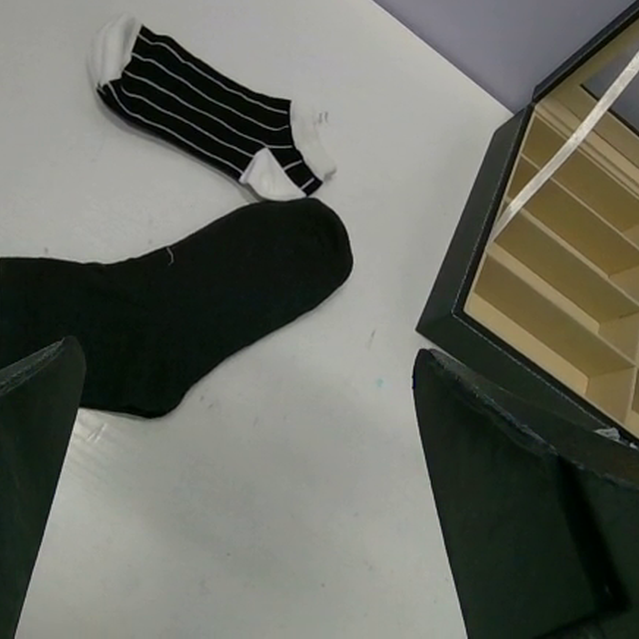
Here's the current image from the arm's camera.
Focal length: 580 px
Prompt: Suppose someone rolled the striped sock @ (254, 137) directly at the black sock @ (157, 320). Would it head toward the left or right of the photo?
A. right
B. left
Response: B.

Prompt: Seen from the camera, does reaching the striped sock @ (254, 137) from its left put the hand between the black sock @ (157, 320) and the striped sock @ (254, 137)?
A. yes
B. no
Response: A.

